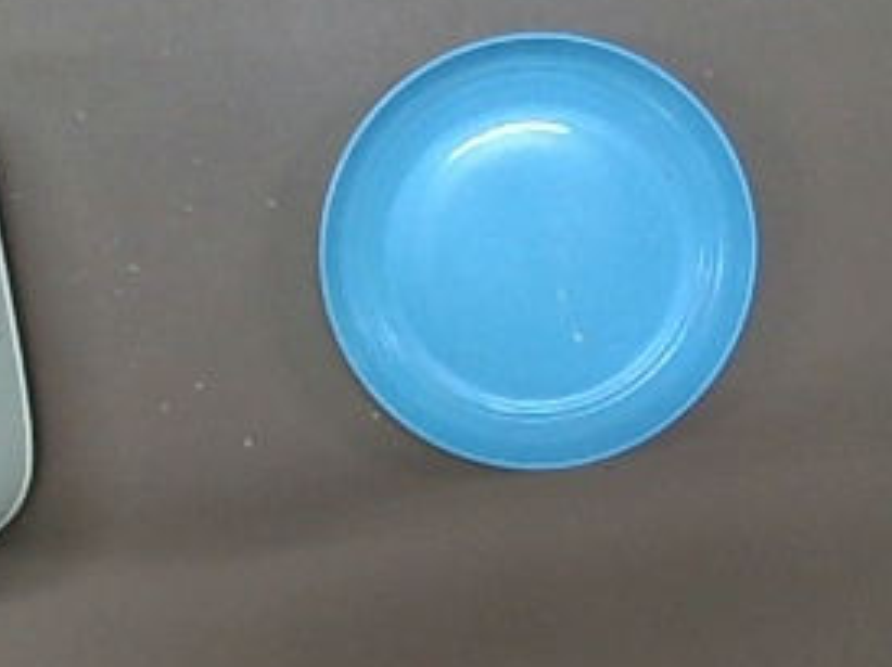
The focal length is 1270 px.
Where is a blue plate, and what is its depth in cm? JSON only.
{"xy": [542, 209], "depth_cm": 58.5}
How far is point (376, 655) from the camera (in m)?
0.619
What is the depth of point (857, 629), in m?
0.616
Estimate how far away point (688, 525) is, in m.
0.610
